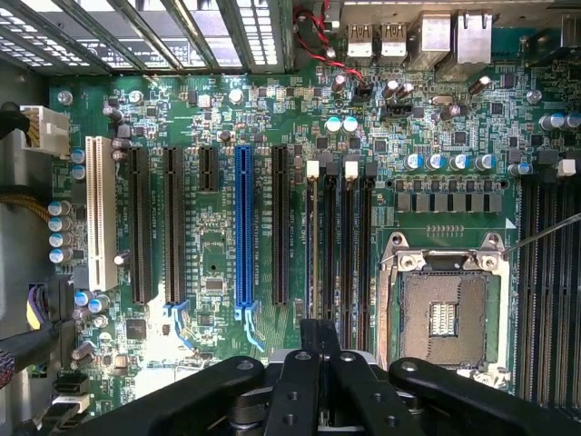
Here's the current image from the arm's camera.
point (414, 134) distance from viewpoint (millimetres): 204
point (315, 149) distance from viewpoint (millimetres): 206
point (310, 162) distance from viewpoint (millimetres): 190
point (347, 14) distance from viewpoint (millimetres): 176
